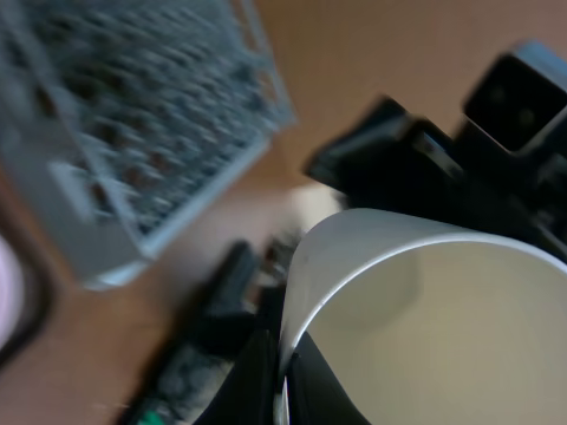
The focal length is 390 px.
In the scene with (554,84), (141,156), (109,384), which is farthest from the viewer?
(141,156)

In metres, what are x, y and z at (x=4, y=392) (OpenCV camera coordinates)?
(-0.226, 0.145, 0.302)

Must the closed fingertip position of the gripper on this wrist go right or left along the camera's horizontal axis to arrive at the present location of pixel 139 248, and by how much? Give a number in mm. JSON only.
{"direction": "left", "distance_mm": 127}

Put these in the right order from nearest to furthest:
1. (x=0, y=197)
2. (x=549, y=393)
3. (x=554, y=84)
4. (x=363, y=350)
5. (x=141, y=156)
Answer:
(x=549, y=393) < (x=363, y=350) < (x=554, y=84) < (x=0, y=197) < (x=141, y=156)

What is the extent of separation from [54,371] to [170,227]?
202 millimetres

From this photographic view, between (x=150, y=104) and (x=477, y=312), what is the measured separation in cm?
48.7

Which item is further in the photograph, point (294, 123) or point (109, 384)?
point (294, 123)

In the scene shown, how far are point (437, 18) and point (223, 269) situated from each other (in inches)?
24.07

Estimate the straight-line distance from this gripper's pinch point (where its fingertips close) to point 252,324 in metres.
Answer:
0.36

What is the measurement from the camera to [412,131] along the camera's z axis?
23.4 cm

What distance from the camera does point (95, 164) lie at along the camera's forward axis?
31.3cm

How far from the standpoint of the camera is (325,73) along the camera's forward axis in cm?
83.1

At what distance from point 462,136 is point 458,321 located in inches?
5.07

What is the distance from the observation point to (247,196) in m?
0.73

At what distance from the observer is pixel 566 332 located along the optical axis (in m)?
0.11

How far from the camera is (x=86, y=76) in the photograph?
427 millimetres

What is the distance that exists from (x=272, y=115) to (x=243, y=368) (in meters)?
0.71

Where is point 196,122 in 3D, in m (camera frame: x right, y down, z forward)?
(-0.136, -0.141, 0.598)

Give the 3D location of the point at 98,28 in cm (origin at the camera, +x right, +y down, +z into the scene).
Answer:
(-22.1, -22.0, 45.1)

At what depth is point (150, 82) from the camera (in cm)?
52.0

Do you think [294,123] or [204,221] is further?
[294,123]

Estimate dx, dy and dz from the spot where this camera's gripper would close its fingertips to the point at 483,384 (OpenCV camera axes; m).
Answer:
(0.069, 0.023, 0.033)

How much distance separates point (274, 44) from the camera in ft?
2.72

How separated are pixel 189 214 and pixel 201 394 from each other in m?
0.23

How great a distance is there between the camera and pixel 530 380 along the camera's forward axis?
121mm

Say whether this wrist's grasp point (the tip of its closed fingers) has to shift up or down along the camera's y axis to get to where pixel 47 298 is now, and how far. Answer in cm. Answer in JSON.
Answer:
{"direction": "down", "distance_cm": 4.4}

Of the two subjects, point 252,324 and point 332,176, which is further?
point 252,324
